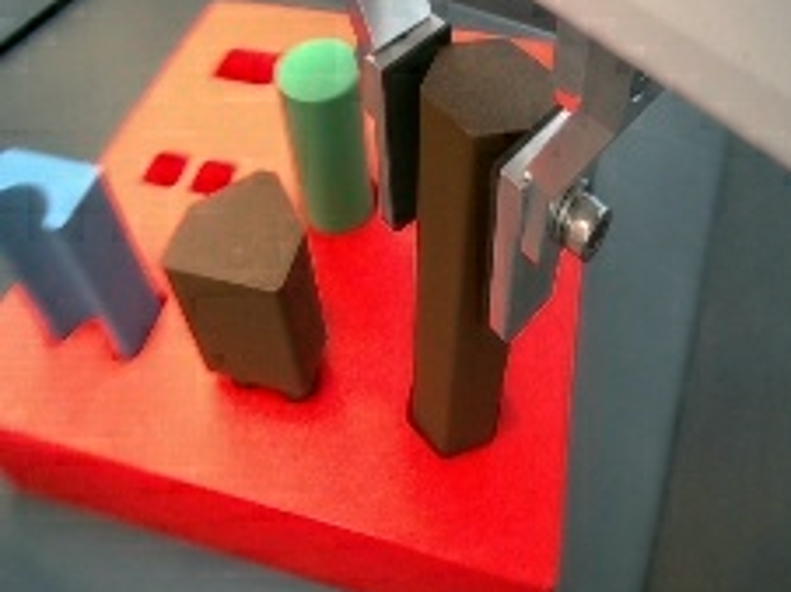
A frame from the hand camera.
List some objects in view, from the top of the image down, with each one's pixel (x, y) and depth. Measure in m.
- green cylinder: [320, 78]; 0.207 m
- brown pentagonal block: [477, 99]; 0.129 m
- blue block: [61, 229]; 0.173 m
- brown pentagonal block: [239, 271]; 0.163 m

